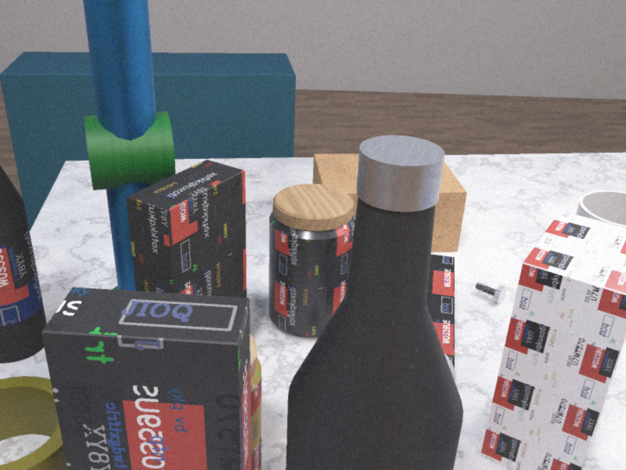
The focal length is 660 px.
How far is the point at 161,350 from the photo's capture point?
12.76 inches

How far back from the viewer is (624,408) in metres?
0.557

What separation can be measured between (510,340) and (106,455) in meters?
0.269

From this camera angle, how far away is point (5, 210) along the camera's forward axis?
1.718 feet

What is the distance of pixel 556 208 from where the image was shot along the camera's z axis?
903mm

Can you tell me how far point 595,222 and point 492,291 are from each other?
0.733 feet

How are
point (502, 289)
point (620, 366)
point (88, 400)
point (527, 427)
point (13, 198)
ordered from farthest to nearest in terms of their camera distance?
point (502, 289)
point (620, 366)
point (13, 198)
point (527, 427)
point (88, 400)

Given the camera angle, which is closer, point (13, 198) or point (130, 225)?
point (130, 225)

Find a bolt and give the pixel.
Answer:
(493, 292)

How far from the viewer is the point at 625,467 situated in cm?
50.0

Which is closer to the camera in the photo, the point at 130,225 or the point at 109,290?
the point at 109,290

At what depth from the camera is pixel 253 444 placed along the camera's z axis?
44.8 cm

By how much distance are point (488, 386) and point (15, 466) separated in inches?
14.87

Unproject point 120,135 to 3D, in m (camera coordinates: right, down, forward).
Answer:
(-0.150, -0.078, 0.514)

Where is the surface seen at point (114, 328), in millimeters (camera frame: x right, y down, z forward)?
(-99, 46, 327)

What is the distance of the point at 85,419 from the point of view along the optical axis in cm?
34.9

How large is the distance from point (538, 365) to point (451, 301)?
0.181m

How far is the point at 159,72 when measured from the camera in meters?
1.745

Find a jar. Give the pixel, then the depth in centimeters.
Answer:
(308, 256), 57.8 centimeters
